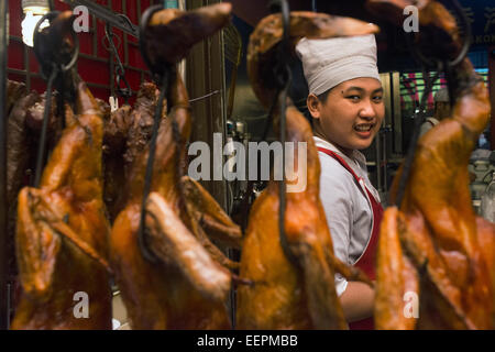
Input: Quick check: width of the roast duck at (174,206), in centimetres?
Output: Around 16.2 centimetres across.
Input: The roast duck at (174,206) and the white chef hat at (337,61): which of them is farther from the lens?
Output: Farther: the white chef hat
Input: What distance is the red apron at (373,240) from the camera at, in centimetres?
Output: It's roughly 174.4 centimetres from the lens.
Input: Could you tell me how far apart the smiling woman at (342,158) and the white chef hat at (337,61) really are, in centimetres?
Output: The distance is about 26.0 centimetres.
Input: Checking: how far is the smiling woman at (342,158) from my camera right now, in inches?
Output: About 71.1 inches from the camera.
